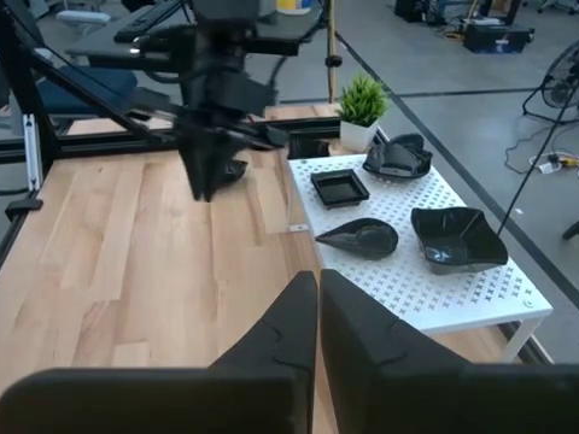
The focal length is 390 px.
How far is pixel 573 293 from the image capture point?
172.7 cm

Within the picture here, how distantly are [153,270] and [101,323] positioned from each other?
108 millimetres

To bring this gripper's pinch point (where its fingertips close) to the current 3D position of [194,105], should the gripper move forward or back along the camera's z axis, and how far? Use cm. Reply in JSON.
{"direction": "forward", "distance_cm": 27.3}

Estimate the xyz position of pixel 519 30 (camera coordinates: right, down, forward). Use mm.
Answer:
(2281, -1851, 3893)

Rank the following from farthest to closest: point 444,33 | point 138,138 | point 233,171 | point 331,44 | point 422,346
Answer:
1. point 444,33
2. point 331,44
3. point 138,138
4. point 233,171
5. point 422,346

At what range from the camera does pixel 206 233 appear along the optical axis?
2.206ft

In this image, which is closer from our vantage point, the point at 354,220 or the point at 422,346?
the point at 422,346

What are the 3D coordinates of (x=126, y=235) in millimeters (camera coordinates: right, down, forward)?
(-282, 32, 664)

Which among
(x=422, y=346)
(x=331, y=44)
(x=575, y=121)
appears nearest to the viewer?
(x=422, y=346)

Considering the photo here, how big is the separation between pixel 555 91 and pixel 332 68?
2.44m

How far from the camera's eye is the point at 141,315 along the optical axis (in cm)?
54.4

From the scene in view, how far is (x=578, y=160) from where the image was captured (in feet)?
8.29

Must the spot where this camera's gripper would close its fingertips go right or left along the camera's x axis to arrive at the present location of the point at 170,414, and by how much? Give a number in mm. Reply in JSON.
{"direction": "left", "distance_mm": 19}

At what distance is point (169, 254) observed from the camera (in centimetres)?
63.3

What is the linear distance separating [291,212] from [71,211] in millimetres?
404

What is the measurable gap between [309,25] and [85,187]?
79.0 centimetres

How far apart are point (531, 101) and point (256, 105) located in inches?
138.86

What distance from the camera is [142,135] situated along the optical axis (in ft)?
2.80

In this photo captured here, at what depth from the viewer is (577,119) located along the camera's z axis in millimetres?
2987

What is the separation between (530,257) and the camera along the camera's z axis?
1.89 metres

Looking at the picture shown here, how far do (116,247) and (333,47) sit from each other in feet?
3.67

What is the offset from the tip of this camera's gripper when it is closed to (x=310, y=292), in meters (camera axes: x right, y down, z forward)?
(-0.004, -0.002, -0.022)

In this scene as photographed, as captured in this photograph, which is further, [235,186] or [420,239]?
[235,186]

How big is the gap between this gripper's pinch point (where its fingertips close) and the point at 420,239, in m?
0.36

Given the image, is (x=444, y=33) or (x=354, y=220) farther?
(x=444, y=33)

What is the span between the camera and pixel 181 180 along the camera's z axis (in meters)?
0.79

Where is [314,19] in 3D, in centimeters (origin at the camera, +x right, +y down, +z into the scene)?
(7.6, -60.8, 120.2)
